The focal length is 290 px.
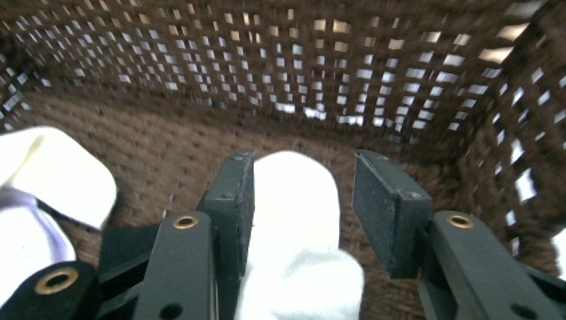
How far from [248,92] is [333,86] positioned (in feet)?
0.21

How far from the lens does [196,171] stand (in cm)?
21.0

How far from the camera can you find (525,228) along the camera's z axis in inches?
4.57

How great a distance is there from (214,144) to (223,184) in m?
0.14

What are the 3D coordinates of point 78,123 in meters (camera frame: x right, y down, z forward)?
(-0.174, -0.031, 0.246)

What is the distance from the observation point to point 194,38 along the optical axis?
0.18m

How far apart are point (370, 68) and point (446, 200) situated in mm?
95

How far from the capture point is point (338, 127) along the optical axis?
0.21 m

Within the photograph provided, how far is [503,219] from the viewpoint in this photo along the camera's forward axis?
0.13m

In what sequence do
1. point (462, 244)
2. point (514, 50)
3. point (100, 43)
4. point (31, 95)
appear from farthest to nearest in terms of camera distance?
point (31, 95), point (100, 43), point (514, 50), point (462, 244)

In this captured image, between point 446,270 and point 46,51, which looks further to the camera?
point 46,51

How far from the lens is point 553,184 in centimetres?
10.4

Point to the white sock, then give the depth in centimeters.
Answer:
(294, 220), 17.2 centimeters

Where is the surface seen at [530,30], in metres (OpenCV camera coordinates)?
(0.105, -0.055, 0.122)

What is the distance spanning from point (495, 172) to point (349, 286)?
0.09m

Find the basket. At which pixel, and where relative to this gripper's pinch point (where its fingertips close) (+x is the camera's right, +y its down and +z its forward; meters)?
(402, 80), offset (0.060, -0.052, 0.053)

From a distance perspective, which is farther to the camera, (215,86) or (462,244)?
(215,86)

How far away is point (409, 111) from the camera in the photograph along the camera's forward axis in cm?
18.5

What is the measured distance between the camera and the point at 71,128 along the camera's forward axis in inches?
9.56
